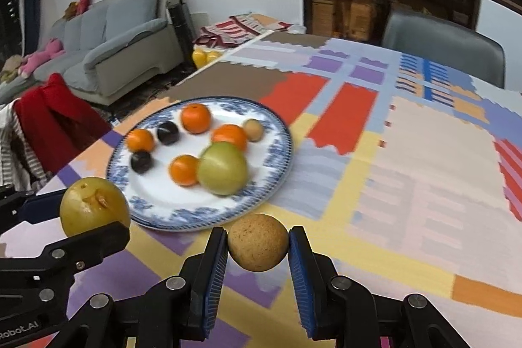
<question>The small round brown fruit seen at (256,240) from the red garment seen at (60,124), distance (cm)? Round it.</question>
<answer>Roughly 55 cm.</answer>
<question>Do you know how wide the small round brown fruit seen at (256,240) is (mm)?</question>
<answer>I'd say 27 mm.</answer>
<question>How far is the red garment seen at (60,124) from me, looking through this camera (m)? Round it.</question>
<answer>The red garment seen at (60,124) sits about 0.44 m away.</answer>
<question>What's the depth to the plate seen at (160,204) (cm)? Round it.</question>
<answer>That's 24 cm.</answer>
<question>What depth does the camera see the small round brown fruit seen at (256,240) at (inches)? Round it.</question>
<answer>It's about 4 in away.</answer>
